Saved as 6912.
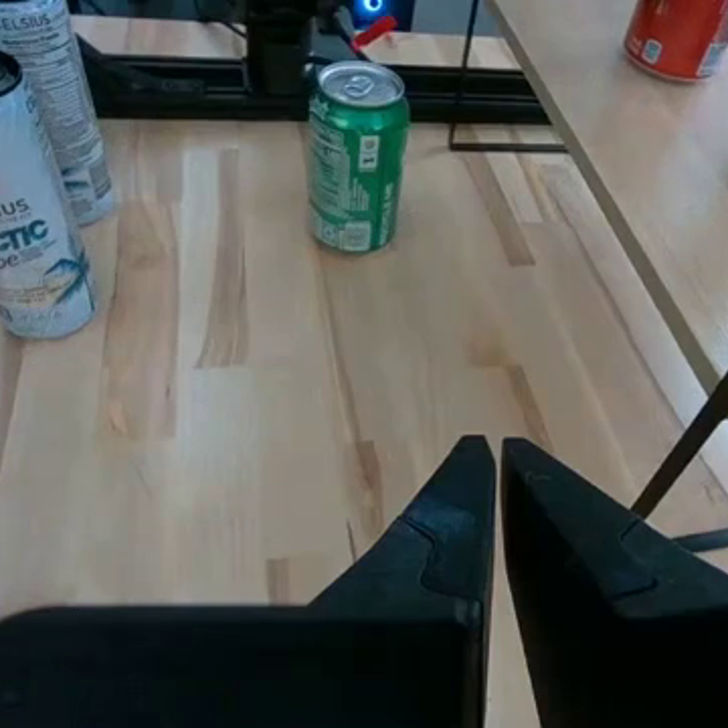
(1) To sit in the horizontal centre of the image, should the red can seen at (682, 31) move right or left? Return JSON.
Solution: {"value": "left"}
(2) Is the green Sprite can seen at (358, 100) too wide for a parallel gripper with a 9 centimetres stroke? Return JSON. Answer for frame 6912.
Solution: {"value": false}
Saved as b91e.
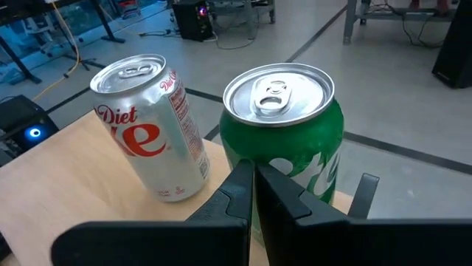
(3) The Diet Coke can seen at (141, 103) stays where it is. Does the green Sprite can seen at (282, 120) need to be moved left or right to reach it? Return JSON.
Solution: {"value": "left"}
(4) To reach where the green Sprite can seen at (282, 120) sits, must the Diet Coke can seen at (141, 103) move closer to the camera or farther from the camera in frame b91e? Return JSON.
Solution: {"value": "closer"}
